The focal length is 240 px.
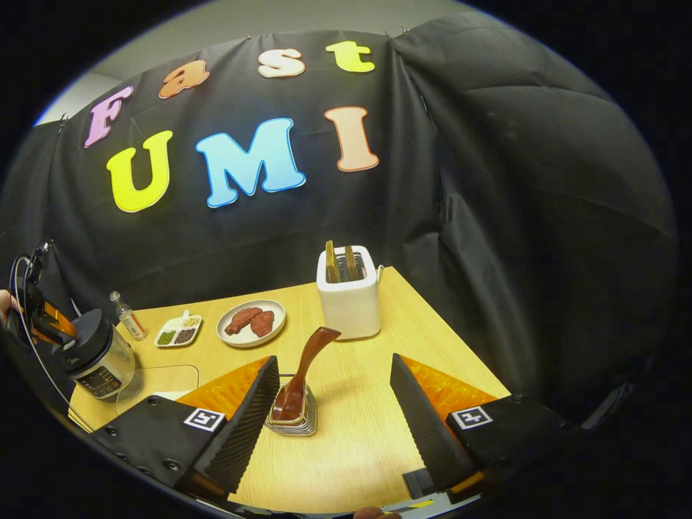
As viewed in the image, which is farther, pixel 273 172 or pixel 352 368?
pixel 273 172

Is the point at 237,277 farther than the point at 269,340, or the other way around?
the point at 237,277

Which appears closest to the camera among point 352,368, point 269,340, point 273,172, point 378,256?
point 352,368

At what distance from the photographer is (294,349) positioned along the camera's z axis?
1.419 ft

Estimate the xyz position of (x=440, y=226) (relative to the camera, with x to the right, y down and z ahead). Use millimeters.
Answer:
(377, -150, 861)

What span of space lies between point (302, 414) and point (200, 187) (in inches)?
30.25

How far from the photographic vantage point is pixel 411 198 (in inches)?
31.14

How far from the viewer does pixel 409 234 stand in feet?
2.72

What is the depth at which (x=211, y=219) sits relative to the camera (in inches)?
26.25

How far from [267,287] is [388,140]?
0.73 m

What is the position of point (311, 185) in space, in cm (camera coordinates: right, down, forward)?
(-10.6, -26.5, 68.8)

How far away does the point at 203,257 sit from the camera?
693 millimetres

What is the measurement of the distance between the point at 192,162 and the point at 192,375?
71.7cm

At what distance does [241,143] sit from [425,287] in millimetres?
902

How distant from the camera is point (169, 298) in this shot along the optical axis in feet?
2.15

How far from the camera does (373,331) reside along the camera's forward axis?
0.43 meters

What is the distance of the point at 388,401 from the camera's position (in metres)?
0.28

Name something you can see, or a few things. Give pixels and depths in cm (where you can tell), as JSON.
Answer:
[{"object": "rice cooker", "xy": [96, 355]}, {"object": "brown wooden spoon", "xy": [306, 364]}, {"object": "clear container", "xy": [159, 378]}, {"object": "wooden table", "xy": [361, 432], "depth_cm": 22.9}, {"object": "small bottle", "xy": [127, 315]}, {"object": "white toaster", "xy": [348, 297], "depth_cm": 40.2}]
